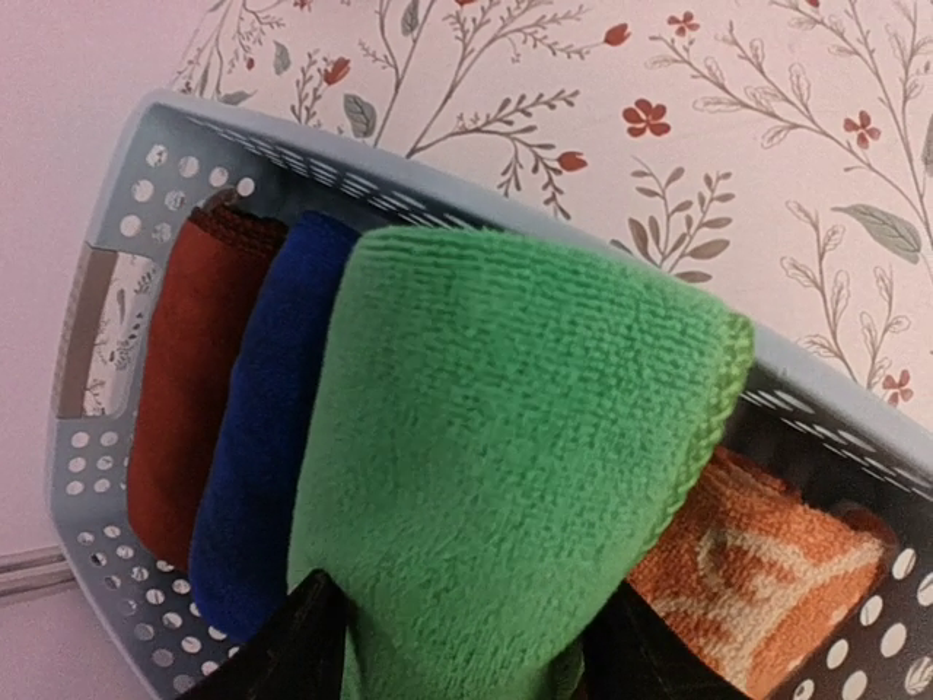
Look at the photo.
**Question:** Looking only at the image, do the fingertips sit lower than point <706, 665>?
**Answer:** Nope.

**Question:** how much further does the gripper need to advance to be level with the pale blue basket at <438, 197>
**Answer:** Depth-wise, along the approach, the pale blue basket lies in front of the fingers by 1.2 inches.

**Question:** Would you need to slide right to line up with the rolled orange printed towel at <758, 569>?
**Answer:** yep

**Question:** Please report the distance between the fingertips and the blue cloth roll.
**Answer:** From the fingertips, the distance to the blue cloth roll comes to 2.7 inches.

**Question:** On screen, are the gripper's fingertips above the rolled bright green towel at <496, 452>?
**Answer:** Nope.

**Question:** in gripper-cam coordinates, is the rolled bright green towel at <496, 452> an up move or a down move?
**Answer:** Aiming the end effector at the rolled bright green towel at <496, 452> requires, in the camera image, a move up.

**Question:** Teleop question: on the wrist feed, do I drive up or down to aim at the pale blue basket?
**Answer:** To be aimed dead at the pale blue basket, I should move in my camera view up.

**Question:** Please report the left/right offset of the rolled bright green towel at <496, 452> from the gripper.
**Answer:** For the fingers to line up with the rolled bright green towel at <496, 452>, the hand should shift 0.2 inches to the right.

